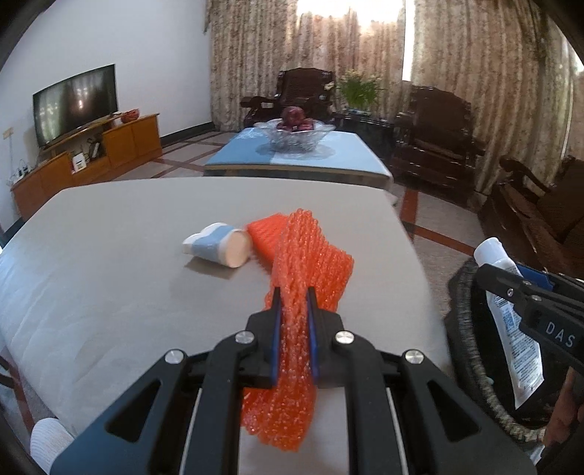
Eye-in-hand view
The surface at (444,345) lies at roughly 20.3 centimeters from the camera.
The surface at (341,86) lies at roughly 183.6 centimeters from the camera.
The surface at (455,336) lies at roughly 18.8 centimeters from the camera.
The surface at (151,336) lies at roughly 20.8 centimeters from the camera.
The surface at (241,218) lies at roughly 39.9 centimeters from the camera.
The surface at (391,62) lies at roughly 184.7 centimeters from the camera.
